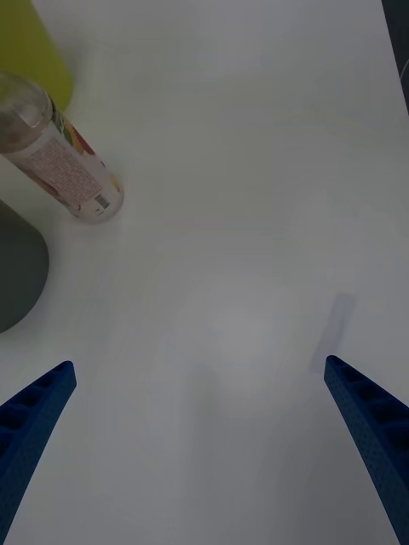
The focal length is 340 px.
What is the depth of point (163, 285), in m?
0.36
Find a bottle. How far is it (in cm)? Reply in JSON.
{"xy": [31, 131], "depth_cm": 27.3}
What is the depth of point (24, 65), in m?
0.40
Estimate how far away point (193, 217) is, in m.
0.38
